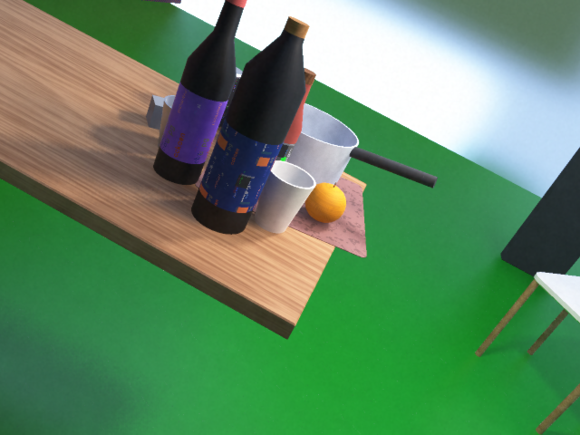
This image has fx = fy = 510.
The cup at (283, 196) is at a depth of 77 cm.
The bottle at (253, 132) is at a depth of 67 cm.
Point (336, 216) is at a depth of 88 cm.
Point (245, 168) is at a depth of 70 cm.
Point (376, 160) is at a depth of 95 cm.
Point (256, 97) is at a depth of 65 cm.
